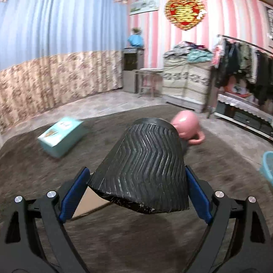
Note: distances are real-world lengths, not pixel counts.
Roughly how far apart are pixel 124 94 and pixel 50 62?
1.608 m

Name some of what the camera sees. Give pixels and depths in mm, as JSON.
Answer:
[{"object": "teal box", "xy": [61, 138], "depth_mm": 269}, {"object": "ribbed black cup", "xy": [145, 166], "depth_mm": 88}]

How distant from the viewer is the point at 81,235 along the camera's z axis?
0.139 meters

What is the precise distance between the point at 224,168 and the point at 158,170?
26.6 cm

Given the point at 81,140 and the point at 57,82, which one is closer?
the point at 81,140

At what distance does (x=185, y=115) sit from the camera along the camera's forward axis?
0.333m

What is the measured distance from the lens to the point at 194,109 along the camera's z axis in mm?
1914

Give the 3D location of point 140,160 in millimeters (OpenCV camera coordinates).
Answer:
(3, 17, 92)

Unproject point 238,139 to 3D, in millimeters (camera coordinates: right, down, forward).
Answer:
(1295, 50, 1282)

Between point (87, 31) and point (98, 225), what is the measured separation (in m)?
2.761

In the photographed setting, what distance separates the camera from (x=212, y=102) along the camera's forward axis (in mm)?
1884

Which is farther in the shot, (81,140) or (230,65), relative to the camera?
(230,65)

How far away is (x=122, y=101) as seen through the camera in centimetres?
225.5

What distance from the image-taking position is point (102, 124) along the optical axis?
393 millimetres

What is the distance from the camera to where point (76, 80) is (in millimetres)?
2104

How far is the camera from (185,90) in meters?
1.859

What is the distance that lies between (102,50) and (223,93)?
2404 millimetres

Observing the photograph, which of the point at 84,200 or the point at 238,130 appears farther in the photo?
the point at 238,130
